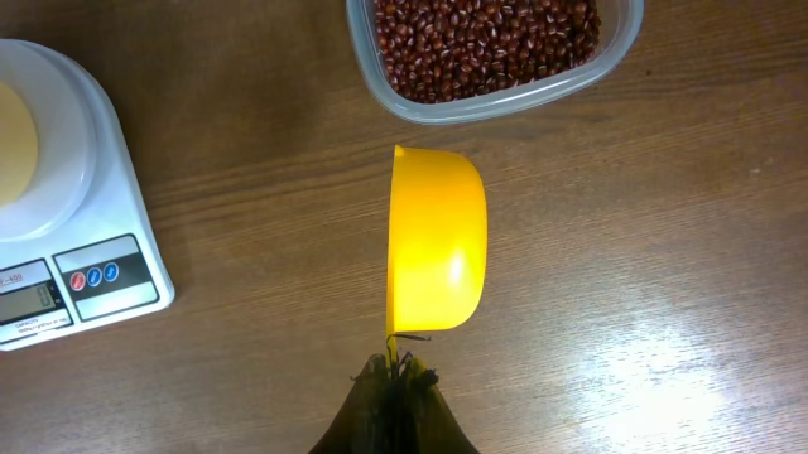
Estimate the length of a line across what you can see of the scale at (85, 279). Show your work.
Actual span ≈ 19.6 cm
Edges: (87, 72), (87, 329)
Span in pixels = 329 − 72 = 257 px
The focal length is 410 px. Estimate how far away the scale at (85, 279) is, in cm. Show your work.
Depth = focal length × actual span / span in pixels = 410 × 19.6 / 257 = 31.3 cm
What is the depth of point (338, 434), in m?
0.060
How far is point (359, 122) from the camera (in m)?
0.310
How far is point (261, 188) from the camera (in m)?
0.317
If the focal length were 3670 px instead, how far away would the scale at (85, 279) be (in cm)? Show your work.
Depth = focal length × actual span / span in pixels = 3670 × 19.6 / 257 = 279.9 cm
